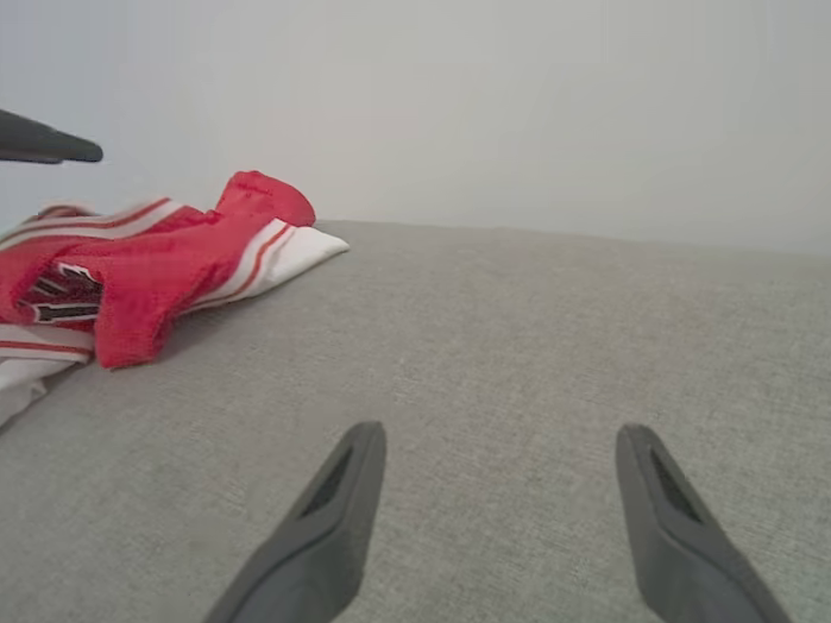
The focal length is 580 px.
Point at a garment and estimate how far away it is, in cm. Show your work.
Pixel: (74, 293)
Opposite edges: (18, 226), (87, 360)
Size in pixels = sqrt((87 - 18)^2 + (360 - 226)^2) = 151 px
Physical size ≈ 8.1 cm
Distance = focal length * physical size / size in pixels = 580 * 8.1 / 151 = 31.1 cm
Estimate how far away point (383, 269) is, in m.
0.372
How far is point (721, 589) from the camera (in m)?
0.073
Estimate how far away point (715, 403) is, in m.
0.205
